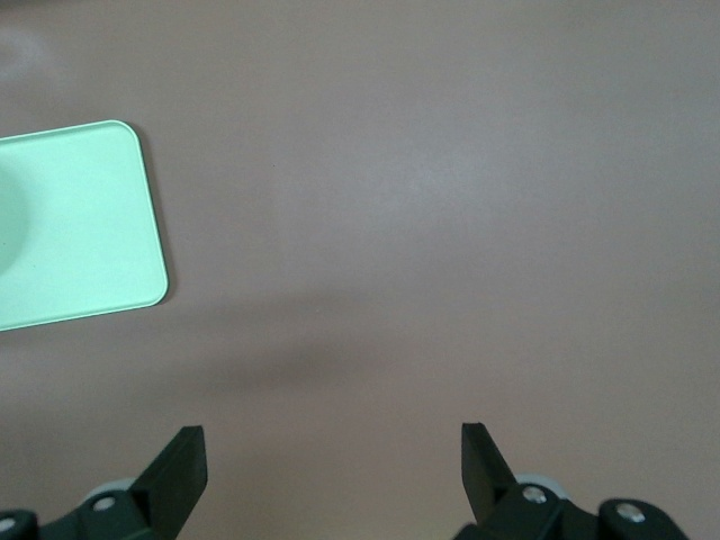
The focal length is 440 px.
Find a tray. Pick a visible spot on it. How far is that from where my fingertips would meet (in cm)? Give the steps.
Where the fingertips would meet: at (334, 430), depth ≈ 16.4 cm
Tray: at (81, 252), depth ≈ 62.6 cm
Forward = object depth − fingertip depth = 62.6 − 16.4 = 46.2 cm
Right of the fingertips ≈ -39.7 cm
Down from the fingertips ≈ -8.8 cm
Straight-line distance = √(forward² + right² + down²) = √(46.2² + (-39.7)² + (-8.8)²) = 61.5 cm
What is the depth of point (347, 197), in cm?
62.2
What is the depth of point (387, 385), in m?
0.648
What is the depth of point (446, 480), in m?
0.663
